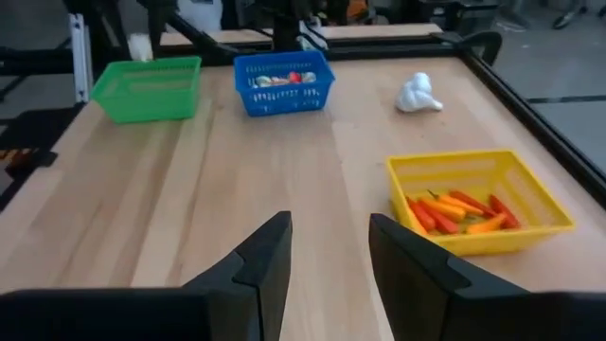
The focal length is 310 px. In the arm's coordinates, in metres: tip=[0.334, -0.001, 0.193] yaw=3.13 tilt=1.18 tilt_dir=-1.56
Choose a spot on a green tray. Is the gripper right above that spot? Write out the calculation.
Green tray: pixel (144, 100)
Going straight down, the gripper lands: below the image
Offset right in the image ≈ -0.260 m
Offset up in the image ≈ 0.341 m
Image right, in the arm's axes = (cos(yaw), sin(yaw)) = (cos(3.13), sin(3.13)) = (-1.000, 0.012)
Image up, in the arm's axes = (-sin(yaw), cos(yaw)) = (-0.012, -1.000)
Move = offset right × image right + offset up × image up = -0.260 × (-1.000, 0.012) + 0.341 × (-0.012, -1.000) = (0.256, -0.344) m
New position = tip + move = (0.334, -0.001) + (0.256, -0.344) = (0.590, -0.345) m
Distance to move = √(0.256² + (-0.344)²) = 0.429 m
Lined up (within 0.02 m)? 0.429 ≥ 0.02, so no
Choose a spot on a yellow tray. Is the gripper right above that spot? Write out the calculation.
Yellow tray: pixel (483, 173)
Going straight down, the gripper lands: below the image
Offset right in the image ≈ 0.196 m
Offset up in the image ≈ 0.201 m
Image right, in the arm's axes = (cos(yaw), sin(yaw)) = (cos(3.13), sin(3.13)) = (-1.000, 0.012)
Image up, in the arm's axes = (-sin(yaw), cos(yaw)) = (-0.012, -1.000)
Move = offset right × image right + offset up × image up = 0.196 × (-1.000, 0.012) + 0.201 × (-0.012, -1.000) = (-0.198, -0.199) m
New position = tip + move = (0.334, -0.001) + (-0.198, -0.199) = (0.136, -0.200) m
Distance to move = √((-0.198)² + (-0.199)²) = 0.281 m
Lined up (within 0.02 m)? 0.281 ≥ 0.02, so no
